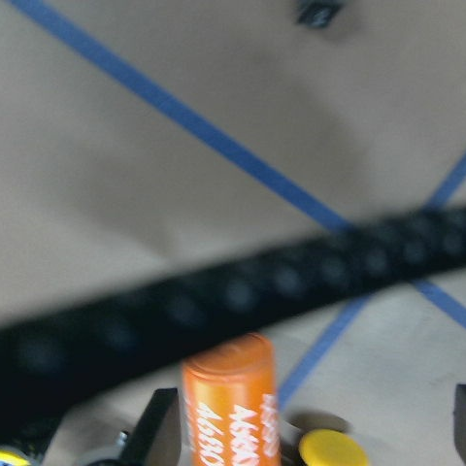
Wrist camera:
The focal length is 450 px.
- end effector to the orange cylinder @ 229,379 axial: 5.5 cm
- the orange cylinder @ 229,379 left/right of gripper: left
